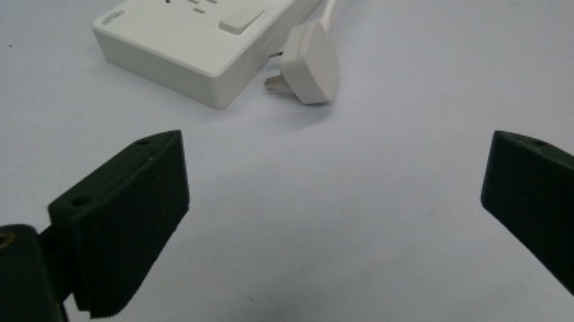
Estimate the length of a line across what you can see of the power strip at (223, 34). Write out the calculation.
Actual size ≈ 13.2 cm
Opposite edges: (95, 34), (329, 34)
Apparent size = 329 - 95 = 234 px
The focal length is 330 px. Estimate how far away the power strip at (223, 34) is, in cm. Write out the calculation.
Distance = focal length × actual size / apparent size = 330 × 13.2 / 234 = 18.6 cm
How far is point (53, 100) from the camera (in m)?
0.177
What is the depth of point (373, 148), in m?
0.173
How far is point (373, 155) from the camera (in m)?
0.170
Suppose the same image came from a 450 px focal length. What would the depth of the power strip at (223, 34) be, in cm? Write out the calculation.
Distance = focal length × actual size / apparent size = 450 × 13.2 / 234 = 25.4 cm
